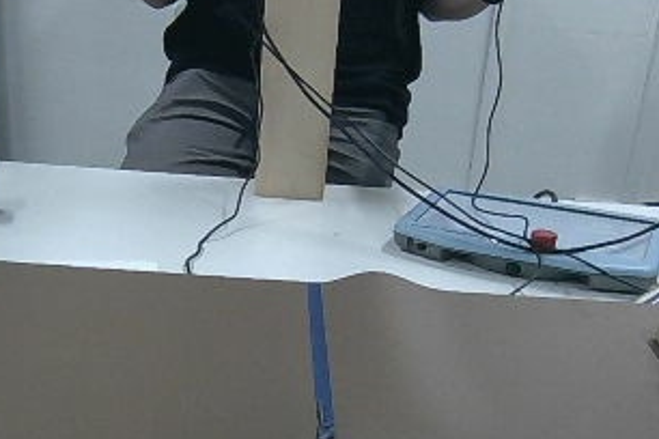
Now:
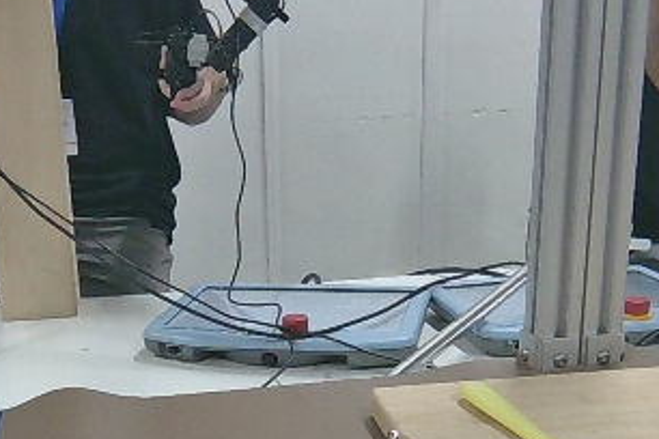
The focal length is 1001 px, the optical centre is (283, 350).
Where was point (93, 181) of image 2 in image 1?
[341, 71]
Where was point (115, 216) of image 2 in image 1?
[357, 107]
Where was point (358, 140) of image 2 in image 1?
[584, 56]
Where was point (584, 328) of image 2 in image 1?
out of view
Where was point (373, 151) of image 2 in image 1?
[597, 69]
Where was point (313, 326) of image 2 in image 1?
[559, 243]
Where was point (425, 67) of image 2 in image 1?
out of view
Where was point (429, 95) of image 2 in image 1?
out of view
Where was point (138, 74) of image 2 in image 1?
out of view
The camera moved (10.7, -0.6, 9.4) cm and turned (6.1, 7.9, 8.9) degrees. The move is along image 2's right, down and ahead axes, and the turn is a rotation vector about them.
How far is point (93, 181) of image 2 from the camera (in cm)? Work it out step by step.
In image 1: (341, 71)
Lens distortion: small
With the camera's turn undone = (341, 71) rotated by (-6.1, -7.9, -8.9) degrees = (168, 187)
Disparity in x = 168 - 93 = 75 px
Pixels from centre = 168 - 283 = -115 px
Depth = (focal length × move right - pixels from centre × move ahead) / disparity = (1001 × 10.7 - (-115) × 9.4) / 75 = (10710.7 - (-1081)) / 75 = 11791.7 / 75 = 157.2 cm
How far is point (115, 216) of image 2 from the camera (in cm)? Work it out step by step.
In image 1: (357, 107)
Lens distortion: small
With the camera's turn undone = (357, 107) rotated by (-6.1, -7.9, -8.9) degrees = (189, 219)
Disparity in x = 189 - 115 = 74 px
Pixels from centre = 189 - 283 = -94 px
Depth = (focal length × move right - pixels from centre × move ahead) / disparity = (1001 × 10.7 - (-94) × 9.4) / 74 = (10710.7 - (-883.6)) / 74 = 11594.3 / 74 = 156.7 cm
